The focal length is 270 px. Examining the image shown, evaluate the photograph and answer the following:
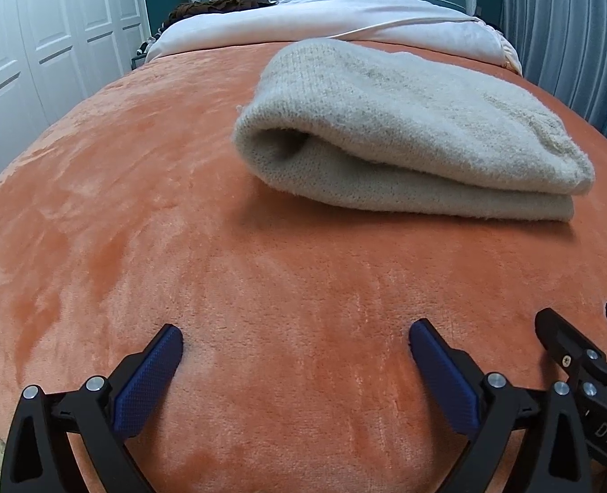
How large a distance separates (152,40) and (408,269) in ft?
6.740

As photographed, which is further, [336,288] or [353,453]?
[336,288]

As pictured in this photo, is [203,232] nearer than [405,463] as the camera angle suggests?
No

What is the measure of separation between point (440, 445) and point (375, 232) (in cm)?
10.5

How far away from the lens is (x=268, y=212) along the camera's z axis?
0.485ft

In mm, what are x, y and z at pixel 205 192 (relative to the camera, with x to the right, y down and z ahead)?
(-60, -34, 161)

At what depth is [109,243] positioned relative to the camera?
0.132 m

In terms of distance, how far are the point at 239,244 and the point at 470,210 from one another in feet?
0.431

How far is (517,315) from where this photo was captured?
0.342ft

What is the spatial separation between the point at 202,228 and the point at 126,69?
6.313ft

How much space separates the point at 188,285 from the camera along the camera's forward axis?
0.116 meters

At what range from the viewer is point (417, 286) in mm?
117

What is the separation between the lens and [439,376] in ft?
0.258

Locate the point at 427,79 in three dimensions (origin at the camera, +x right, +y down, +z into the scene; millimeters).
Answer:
(80, -106, 139)

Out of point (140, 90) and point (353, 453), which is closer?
point (353, 453)

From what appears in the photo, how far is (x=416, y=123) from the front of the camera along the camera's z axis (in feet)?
0.368

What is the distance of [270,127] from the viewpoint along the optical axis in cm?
10.6
